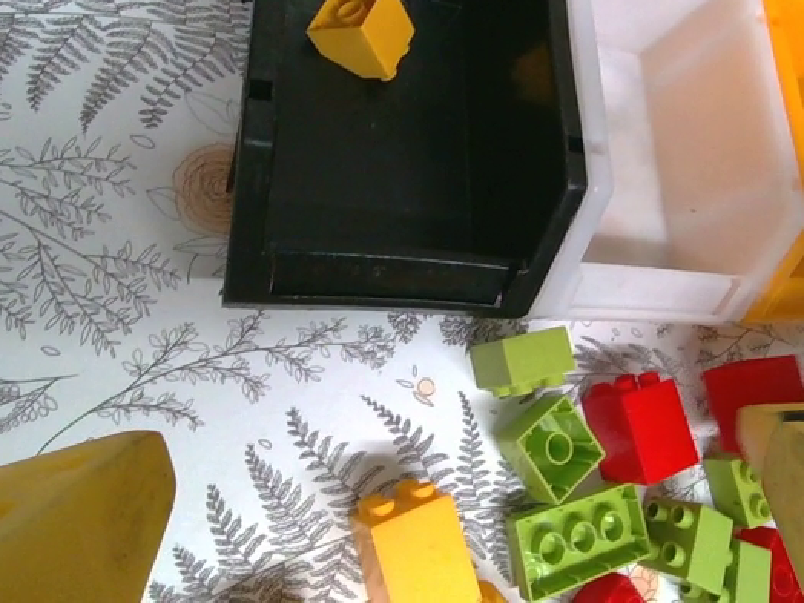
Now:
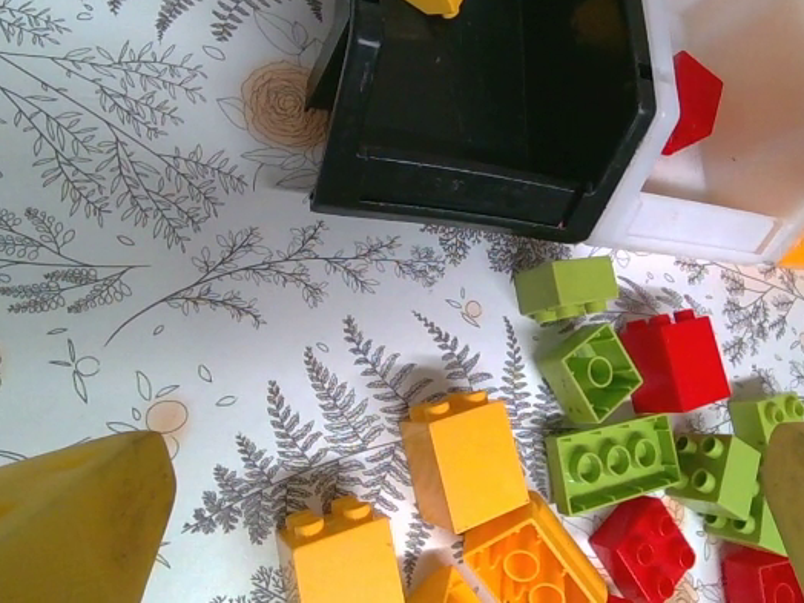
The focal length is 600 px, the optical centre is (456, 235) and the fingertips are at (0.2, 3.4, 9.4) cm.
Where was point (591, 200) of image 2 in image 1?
[525, 277]
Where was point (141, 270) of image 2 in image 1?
[68, 381]
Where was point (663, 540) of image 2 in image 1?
out of view
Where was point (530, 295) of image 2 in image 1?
[484, 369]
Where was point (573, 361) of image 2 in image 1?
[529, 439]
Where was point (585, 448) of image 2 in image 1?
[547, 527]
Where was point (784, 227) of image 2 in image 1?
[743, 286]
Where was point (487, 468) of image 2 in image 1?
[433, 570]
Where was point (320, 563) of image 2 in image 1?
out of view
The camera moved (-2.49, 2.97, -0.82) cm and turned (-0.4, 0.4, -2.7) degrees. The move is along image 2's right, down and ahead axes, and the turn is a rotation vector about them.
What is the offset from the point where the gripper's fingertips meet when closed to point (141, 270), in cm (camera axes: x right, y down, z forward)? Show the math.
In image 1: (68, 381)
Lens distortion: small
Corrected for the turn = (68, 381) rotated by (0.4, -0.4, 2.7) degrees = (56, 359)
Parallax in y = 359 − 270 = 89 px
Pixels from centre = 359 − 235 = 124 px
Depth = (focal length × move down − pixels from centre × move ahead) ÷ parallax = (600 × 2.97 − 124 × (-0.82)) ÷ 89 = (1782 − (-101.68)) ÷ 89 = 1883.68 ÷ 89 = 21.2 cm
Right of the camera = (x − centre x) × depth ÷ focal length = (141 − 456) × 21.2 ÷ 600 = -11.1 cm
Down from the camera = (y − centre y) × depth ÷ focal length = (270 − 235) × 21.2 ÷ 600 = 1.2 cm
From the fingertips = (right, down, depth) − fingertips = (-11.1, 1.2, 21.2) − (0.2, 3.4, 9.4) = (-11.3, -2.2, 11.8) cm
Between the fingers? no
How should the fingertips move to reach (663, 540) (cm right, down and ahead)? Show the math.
In image 1: out of view, so can't triangulate
Estimated depth ≈ 25.2 cm
Right of the camera ≈ 8.8 cm
Down from the camera ≈ 13.0 cm
From the fingertips = (right, down, depth) − fingertips = (8.8, 13.0, 25.2) − (0.2, 3.4, 9.4) = (8.6, 9.6, 15.8) cm
Between the fingers? no
